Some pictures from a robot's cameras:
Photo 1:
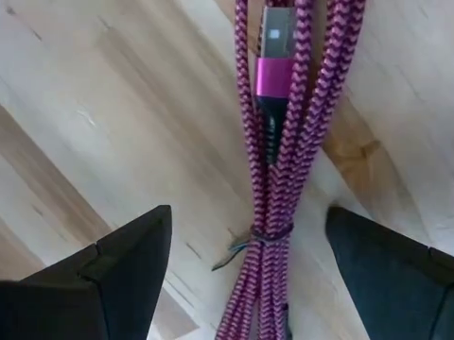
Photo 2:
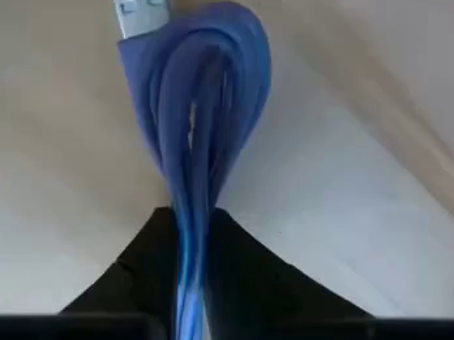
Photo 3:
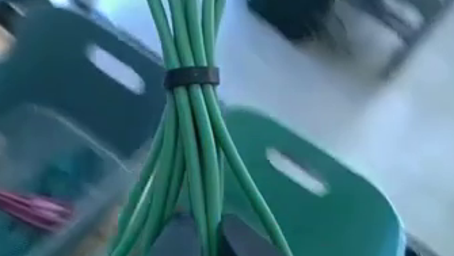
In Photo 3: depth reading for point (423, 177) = 245.7 centimetres.
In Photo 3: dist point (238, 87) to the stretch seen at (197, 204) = 224.6 centimetres.
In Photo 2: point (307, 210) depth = 13.4 centimetres.
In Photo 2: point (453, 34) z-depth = 11.6 centimetres.
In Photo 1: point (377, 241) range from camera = 7.9 centimetres.
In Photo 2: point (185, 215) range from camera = 9.8 centimetres.
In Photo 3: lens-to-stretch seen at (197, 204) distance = 9.8 centimetres.
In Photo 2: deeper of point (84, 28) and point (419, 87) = Point (419, 87).
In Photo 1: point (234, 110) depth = 10.8 centimetres.
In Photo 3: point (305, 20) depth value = 286.2 centimetres.
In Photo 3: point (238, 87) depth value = 233.1 centimetres.
